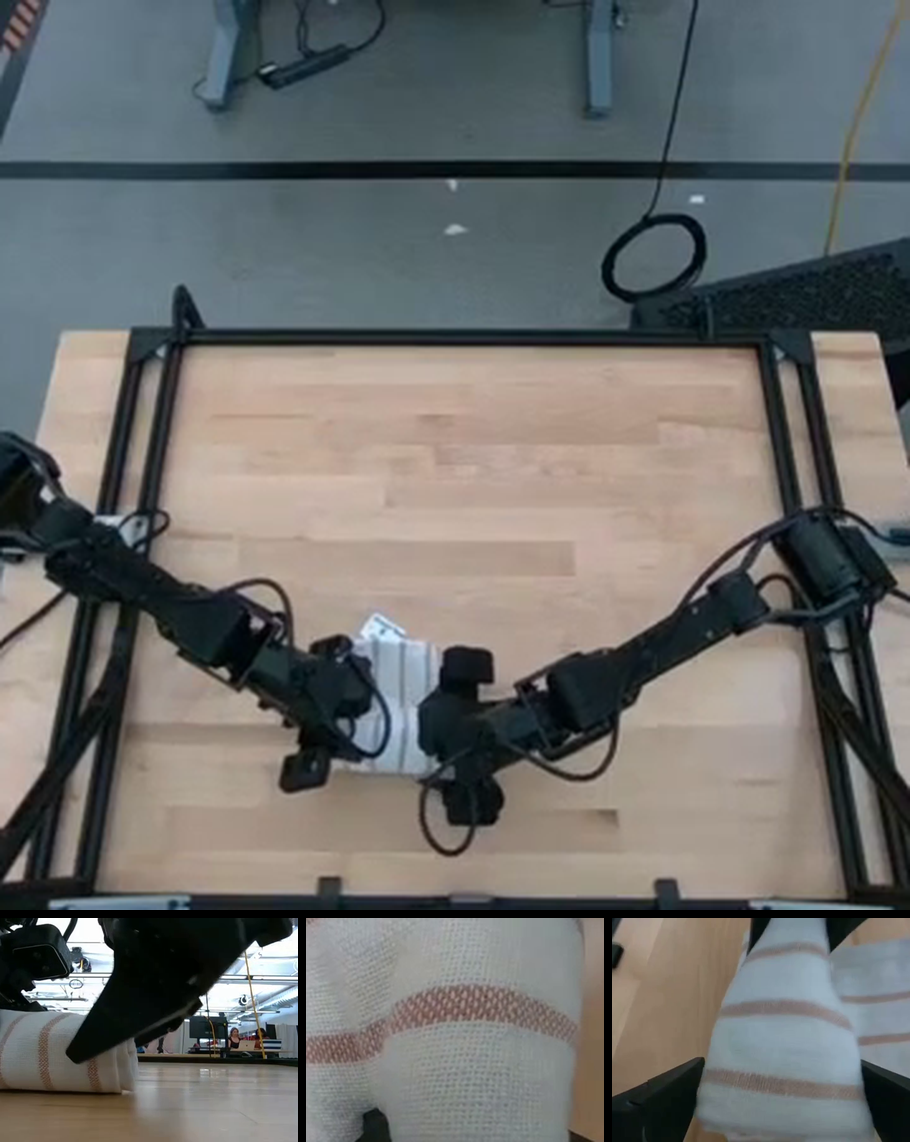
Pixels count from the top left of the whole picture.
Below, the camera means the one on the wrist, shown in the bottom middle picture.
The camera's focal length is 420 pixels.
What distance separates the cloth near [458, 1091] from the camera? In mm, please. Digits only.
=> 73
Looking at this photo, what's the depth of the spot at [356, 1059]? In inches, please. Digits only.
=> 3.9
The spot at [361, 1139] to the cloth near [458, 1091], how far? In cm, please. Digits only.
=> 2.8
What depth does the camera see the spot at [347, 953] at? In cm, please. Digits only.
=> 9.5
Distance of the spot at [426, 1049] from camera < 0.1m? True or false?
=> true
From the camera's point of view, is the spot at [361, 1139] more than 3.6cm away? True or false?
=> true
